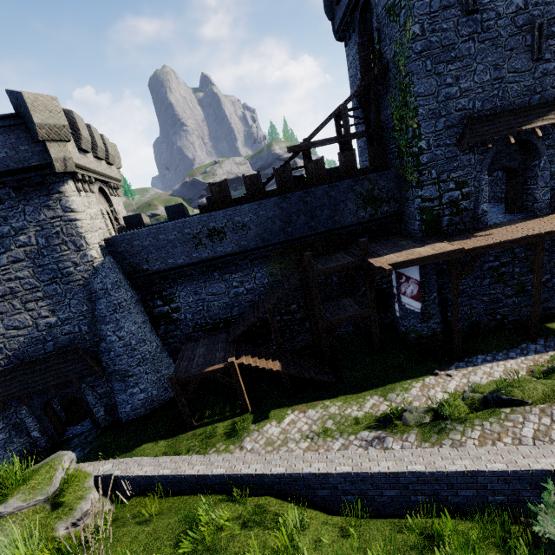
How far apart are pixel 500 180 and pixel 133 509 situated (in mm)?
26006

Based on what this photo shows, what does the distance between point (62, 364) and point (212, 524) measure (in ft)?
45.2

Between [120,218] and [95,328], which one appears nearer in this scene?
[95,328]

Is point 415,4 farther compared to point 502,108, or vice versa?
point 502,108

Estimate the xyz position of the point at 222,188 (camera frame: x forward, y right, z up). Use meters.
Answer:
(16.75, -3.32, 5.37)

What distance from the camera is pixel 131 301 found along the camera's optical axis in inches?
624

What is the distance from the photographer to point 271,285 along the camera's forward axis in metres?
18.3

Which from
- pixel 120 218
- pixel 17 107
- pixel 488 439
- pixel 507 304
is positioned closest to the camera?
pixel 488 439

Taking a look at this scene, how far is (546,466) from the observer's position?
5.34 meters

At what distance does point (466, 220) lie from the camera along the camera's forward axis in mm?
15500

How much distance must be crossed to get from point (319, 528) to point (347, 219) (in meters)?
14.8

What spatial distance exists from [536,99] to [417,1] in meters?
7.57

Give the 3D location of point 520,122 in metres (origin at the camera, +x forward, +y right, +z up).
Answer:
(13.65, 11.96, 7.61)

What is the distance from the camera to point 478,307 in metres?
16.0

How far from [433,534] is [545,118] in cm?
1823

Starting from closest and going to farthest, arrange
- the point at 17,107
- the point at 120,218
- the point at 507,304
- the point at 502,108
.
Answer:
1. the point at 17,107
2. the point at 502,108
3. the point at 507,304
4. the point at 120,218

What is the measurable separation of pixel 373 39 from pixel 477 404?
21.2 meters

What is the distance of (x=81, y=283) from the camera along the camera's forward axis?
14.7 metres

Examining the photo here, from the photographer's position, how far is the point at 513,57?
43.3 feet

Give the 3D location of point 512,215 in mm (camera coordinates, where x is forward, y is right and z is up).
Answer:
(16203, 13747, 3620)

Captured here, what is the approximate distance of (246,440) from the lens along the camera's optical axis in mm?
12789

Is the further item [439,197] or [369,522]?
[439,197]

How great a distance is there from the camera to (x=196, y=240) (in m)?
16.5
